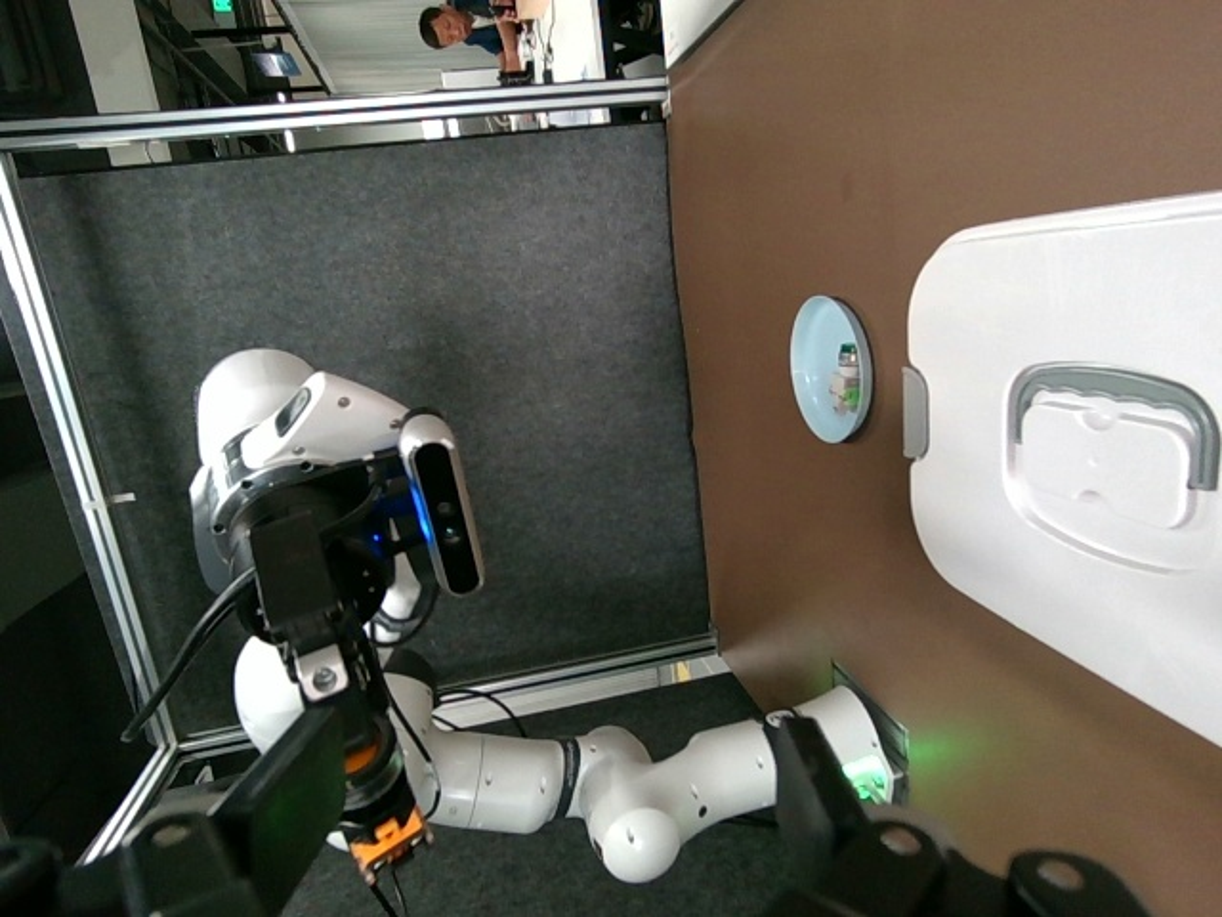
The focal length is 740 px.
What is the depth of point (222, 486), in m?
0.414
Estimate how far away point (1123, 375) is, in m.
0.341
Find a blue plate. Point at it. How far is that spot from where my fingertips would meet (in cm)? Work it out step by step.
Where the fingertips would meet: at (567, 731), depth ≈ 16.4 cm
Blue plate: at (829, 369), depth ≈ 91.7 cm
Forward = object depth − fingertip depth = 91.7 − 16.4 = 75.3 cm
Right of the fingertips ≈ 27.6 cm
Down from the fingertips ≈ -17.5 cm
Straight-line distance = √(forward² + right² + down²) = √(75.3² + 27.6² + (-17.5)²) = 82.1 cm
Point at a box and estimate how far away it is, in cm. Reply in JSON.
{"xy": [1070, 478], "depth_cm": 38.4}
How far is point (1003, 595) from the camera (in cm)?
45.3
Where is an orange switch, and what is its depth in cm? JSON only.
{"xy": [380, 837], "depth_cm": 35.9}
